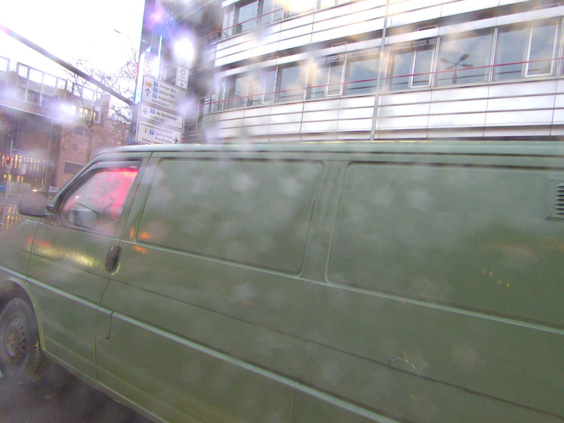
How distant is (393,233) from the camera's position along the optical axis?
1.25 m

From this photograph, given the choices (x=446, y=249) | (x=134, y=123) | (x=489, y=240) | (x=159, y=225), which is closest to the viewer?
(x=489, y=240)

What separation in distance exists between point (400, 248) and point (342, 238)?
0.77 feet

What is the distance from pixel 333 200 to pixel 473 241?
20.1 inches

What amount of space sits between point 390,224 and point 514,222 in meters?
0.43

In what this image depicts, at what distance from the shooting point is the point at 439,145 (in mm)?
1427

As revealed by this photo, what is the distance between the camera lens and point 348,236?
130cm

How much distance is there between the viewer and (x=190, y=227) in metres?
1.79

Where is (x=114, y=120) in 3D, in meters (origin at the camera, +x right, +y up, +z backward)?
(-7.23, 3.74, -15.00)

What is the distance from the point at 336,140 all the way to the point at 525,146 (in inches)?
29.5

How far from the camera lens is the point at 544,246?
1.06 m

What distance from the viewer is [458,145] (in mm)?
1378

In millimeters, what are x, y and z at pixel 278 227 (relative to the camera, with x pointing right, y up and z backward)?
(-15, -66, -1509)

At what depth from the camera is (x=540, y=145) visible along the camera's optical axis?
127 cm

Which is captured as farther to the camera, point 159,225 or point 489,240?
point 159,225

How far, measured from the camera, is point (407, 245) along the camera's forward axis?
47.5 inches

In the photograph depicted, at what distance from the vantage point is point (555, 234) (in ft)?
3.47

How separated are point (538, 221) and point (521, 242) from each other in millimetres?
77

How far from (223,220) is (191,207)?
26 cm

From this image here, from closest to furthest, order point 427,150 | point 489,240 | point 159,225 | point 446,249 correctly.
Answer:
point 489,240 < point 446,249 < point 427,150 < point 159,225

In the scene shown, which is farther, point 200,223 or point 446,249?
point 200,223

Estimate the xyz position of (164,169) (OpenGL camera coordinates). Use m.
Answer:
(-0.72, 0.25, -2.12)

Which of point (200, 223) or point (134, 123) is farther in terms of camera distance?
point (134, 123)
